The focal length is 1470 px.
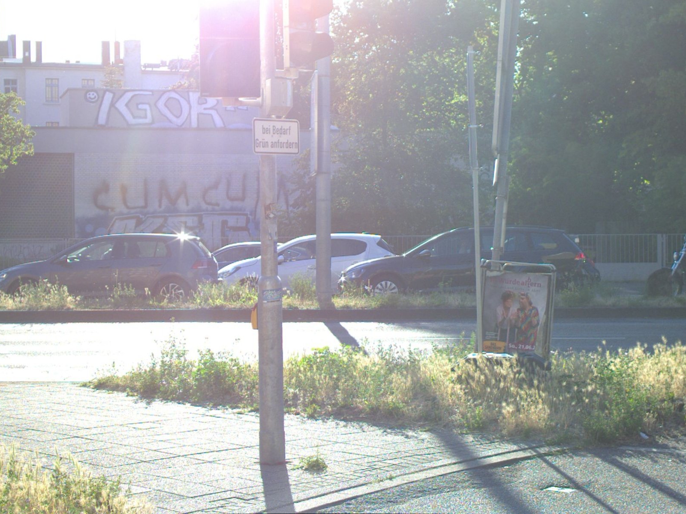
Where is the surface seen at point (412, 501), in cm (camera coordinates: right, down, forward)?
(40, 141, 852)

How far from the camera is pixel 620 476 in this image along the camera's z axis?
9.40m

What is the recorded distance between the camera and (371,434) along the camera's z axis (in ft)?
36.3

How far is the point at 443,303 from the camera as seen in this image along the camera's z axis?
2311 cm

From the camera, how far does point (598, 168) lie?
50996 mm

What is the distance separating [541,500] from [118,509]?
2597mm

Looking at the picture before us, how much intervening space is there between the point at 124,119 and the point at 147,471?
43.0 m

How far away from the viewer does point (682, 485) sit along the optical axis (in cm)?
916

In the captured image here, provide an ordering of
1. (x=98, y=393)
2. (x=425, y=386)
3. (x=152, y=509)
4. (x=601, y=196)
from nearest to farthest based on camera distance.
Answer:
(x=152, y=509), (x=425, y=386), (x=98, y=393), (x=601, y=196)

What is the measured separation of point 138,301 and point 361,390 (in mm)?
12464

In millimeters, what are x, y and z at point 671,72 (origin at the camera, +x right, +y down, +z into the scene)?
(10188, -5700, 45685)

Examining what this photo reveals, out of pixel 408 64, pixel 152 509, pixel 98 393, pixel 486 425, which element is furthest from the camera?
pixel 408 64

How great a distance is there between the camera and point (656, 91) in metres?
49.3

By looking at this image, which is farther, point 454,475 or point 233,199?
point 233,199

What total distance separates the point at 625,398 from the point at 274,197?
131 feet

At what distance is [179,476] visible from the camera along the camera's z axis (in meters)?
9.19

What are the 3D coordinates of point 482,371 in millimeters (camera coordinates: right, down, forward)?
(1129, 920, 11911)

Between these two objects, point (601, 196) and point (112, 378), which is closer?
point (112, 378)

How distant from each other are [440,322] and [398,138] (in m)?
19.4

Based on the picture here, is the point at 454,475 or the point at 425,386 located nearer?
the point at 454,475

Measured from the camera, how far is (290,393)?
41.9 feet

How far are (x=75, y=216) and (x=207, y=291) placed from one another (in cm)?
2883

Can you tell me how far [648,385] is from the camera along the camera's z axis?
1179cm
